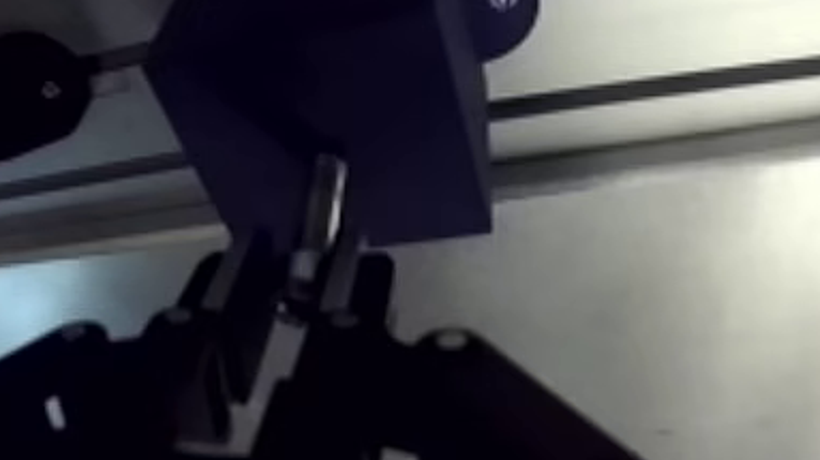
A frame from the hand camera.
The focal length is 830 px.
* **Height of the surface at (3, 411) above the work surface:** 0.172 meters
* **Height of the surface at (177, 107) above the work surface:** 0.069 meters
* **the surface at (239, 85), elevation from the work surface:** 0.067 meters
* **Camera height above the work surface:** 0.230 meters
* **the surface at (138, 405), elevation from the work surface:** 0.171 meters
